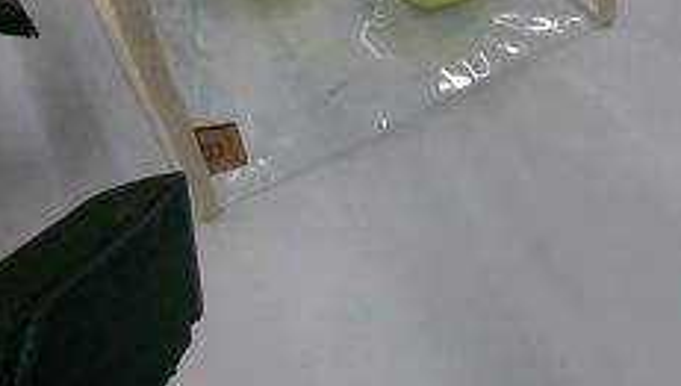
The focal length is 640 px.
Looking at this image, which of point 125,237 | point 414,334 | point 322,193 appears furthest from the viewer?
point 322,193

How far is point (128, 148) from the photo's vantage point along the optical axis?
1.158 feet

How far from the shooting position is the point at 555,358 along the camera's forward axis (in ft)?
0.880

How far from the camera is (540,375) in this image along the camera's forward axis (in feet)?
0.873

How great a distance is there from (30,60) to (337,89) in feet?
0.577

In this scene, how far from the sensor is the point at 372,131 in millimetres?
336

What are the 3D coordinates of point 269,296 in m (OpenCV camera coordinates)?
(-0.030, 0.046, 0.303)

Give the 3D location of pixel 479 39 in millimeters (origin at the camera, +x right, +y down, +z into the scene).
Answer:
(79, -87, 355)

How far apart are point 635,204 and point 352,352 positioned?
0.150 metres

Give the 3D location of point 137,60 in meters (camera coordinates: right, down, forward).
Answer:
(-0.072, -0.048, 0.245)

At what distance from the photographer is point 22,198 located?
0.347 m

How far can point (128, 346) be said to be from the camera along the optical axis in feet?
0.244

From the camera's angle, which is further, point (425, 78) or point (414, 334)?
point (425, 78)

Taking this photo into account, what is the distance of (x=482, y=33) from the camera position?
0.357 metres

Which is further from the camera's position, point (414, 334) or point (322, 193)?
point (322, 193)

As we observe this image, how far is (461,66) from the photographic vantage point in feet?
1.140

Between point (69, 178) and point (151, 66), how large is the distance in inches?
5.05

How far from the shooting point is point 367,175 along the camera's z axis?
1.065 feet

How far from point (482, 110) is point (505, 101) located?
1.4 centimetres

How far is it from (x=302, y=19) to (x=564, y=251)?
0.202 meters

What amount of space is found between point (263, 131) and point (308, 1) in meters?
0.093

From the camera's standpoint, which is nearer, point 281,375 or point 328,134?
point 281,375

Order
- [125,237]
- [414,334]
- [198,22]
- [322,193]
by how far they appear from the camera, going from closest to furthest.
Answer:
1. [125,237]
2. [414,334]
3. [322,193]
4. [198,22]
